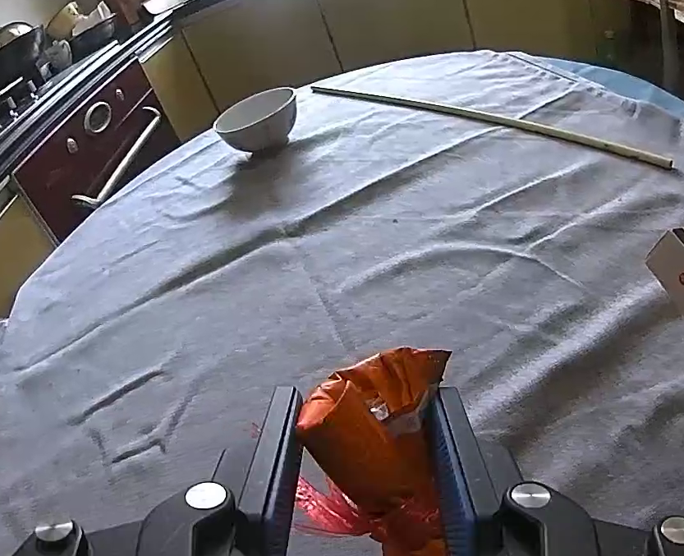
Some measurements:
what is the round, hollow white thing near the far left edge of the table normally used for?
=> it's normally used for holding food like soup or cereal.
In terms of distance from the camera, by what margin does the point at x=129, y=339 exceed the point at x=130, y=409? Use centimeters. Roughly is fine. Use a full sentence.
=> The depth gap between the point at x=130, y=409 and the farther point at x=129, y=339 is 7 centimetres.
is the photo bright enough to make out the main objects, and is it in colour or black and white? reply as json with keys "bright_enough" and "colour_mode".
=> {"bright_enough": true, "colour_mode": "colour"}
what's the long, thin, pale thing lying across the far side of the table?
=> it's a long thin stick or rod.
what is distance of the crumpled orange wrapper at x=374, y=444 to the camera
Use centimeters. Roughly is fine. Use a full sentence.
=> The depth of the crumpled orange wrapper at x=374, y=444 is 11 centimetres.
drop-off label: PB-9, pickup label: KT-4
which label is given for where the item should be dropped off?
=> label PB-9
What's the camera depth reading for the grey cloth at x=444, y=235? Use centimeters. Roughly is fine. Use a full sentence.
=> The grey cloth at x=444, y=235 has a depth from the camera of 40 centimetres.
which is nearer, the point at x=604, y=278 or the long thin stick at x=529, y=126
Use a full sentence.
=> Depth-wise, of the point at x=604, y=278 and the long thin stick at x=529, y=126, the nearer is the point at x=604, y=278.
